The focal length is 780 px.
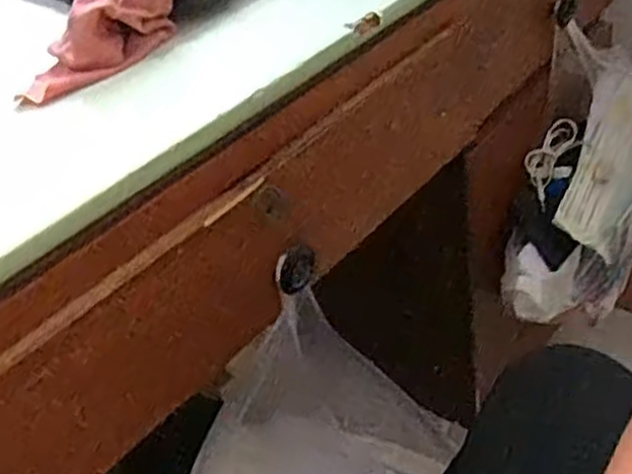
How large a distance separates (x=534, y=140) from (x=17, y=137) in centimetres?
53.5

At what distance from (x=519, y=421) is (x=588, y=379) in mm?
73

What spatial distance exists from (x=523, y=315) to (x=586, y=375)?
122 millimetres

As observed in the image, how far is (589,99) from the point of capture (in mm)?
828

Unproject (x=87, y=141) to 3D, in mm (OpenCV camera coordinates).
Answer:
(-147, -62, 509)

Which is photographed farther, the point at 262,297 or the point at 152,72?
the point at 262,297

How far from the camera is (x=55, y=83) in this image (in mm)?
499

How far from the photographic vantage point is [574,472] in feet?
2.250

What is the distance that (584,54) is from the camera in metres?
0.799

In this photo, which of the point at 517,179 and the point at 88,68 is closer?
the point at 88,68

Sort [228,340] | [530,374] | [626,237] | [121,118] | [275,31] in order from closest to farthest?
[121,118] → [228,340] → [530,374] → [626,237] → [275,31]

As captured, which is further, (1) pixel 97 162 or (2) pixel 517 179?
(2) pixel 517 179

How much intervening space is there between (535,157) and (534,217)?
6.6 centimetres

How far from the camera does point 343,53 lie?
52.8cm

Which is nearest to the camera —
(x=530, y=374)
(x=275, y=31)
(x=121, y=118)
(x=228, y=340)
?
(x=121, y=118)

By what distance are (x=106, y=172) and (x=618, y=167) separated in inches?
21.73

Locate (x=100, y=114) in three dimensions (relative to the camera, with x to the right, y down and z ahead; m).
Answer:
(-0.138, -0.079, 0.506)

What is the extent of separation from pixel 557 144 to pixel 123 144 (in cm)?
50.2

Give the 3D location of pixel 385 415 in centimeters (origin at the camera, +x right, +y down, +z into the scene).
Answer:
(6.7, 17.1, 75.2)

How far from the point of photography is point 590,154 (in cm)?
81.1

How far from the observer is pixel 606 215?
792 mm

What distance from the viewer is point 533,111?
31.74 inches

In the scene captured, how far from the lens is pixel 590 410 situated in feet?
2.208
